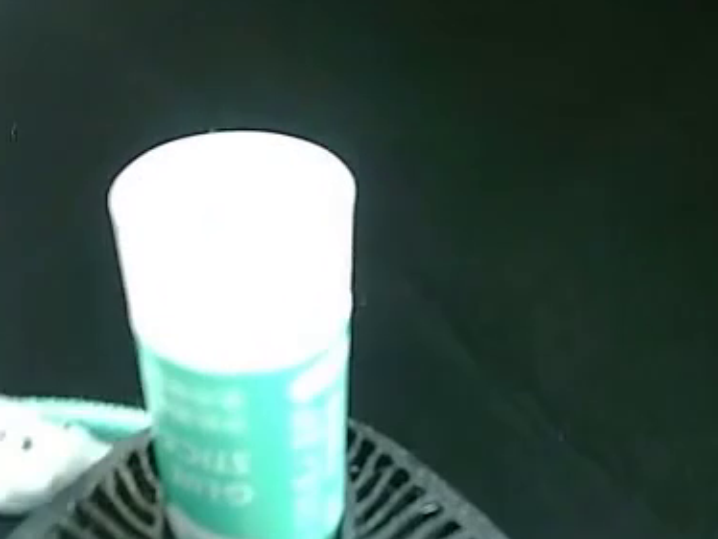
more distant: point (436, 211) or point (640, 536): point (436, 211)
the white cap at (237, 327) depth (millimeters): 87
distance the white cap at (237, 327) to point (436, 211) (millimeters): 297
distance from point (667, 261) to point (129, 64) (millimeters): 266
